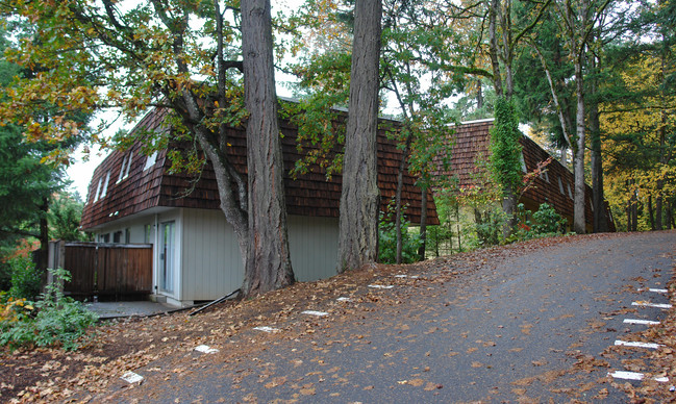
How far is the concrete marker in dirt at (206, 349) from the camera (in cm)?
543.0
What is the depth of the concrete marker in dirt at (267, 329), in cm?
591.4
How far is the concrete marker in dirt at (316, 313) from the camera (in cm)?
631.4
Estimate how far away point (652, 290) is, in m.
5.930
